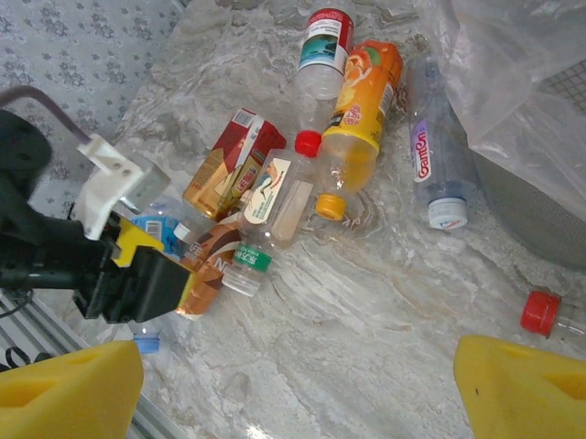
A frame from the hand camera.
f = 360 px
Operator: What lateral correction lines the TCP up with the red-capped bottle (m)? No need to be exact.
Robot: Right by 0.17 m
Operator: What's the left-right separation from the fingertips to the red-and-tan drink carton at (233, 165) (m)? No need to be exact.
Robot: Left by 0.07 m
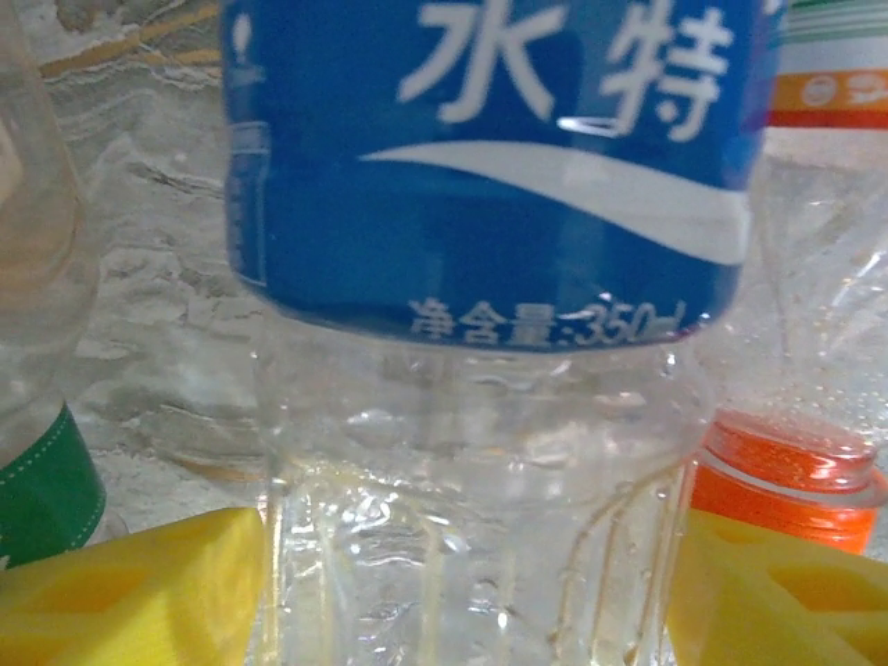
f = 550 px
Operator: What lateral correction lines the TCP up with the green label at (49, 486) (m)? No need to be exact.
Robot: Left by 0.06 m
Operator: What's the left-right separation from the fingertips to the orange cap at (784, 479) (m)? No need to be exact.
Robot: Right by 0.05 m
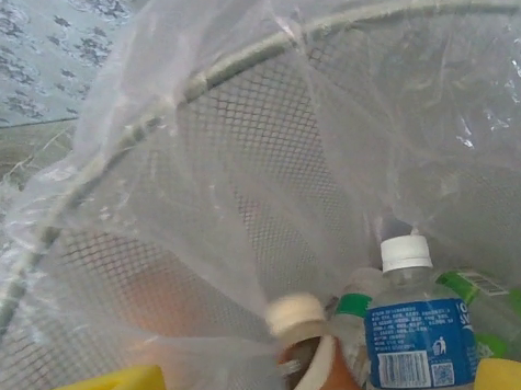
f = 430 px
Operator: What lateral correction lines the TCP up with the green-labelled bottle at (511, 331) (m)? No need to be exact.
Robot: Right by 0.12 m
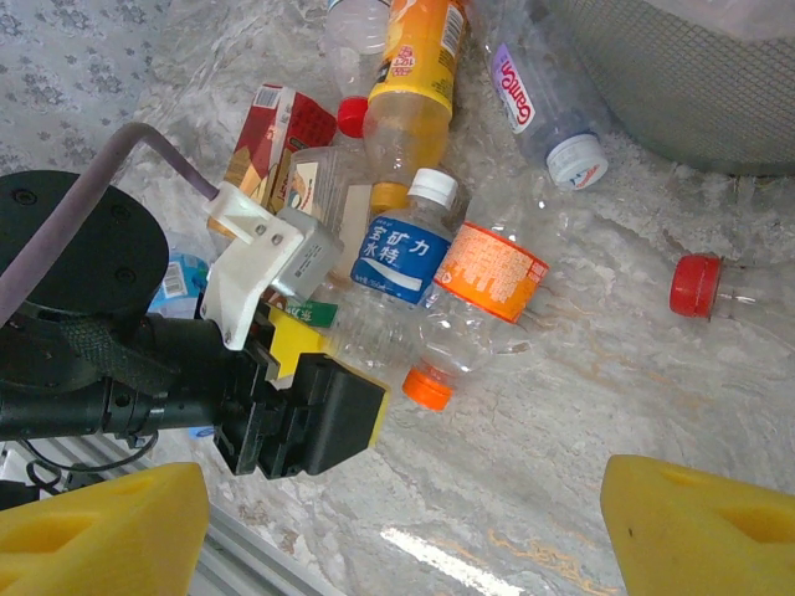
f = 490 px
Operator: What lateral correction lines the TCP up with the bin at (696, 87) (m)? No need to be exact.
Robot: Right by 0.13 m
